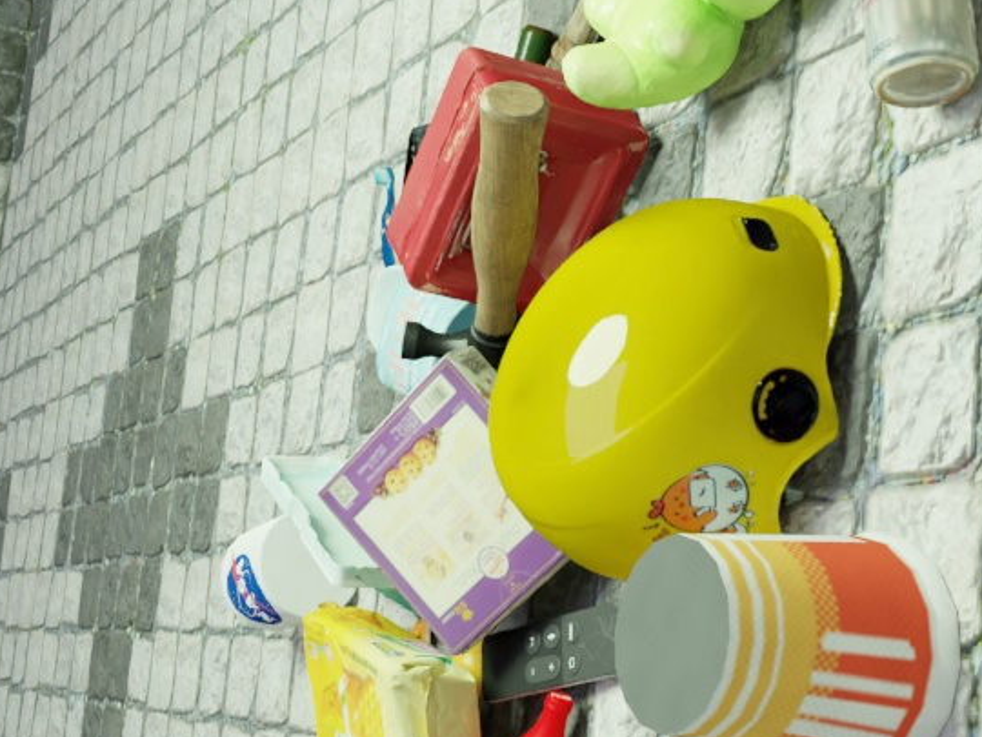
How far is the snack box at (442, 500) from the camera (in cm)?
108.2
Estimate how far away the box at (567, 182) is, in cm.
111.8
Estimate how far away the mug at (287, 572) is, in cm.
141.2
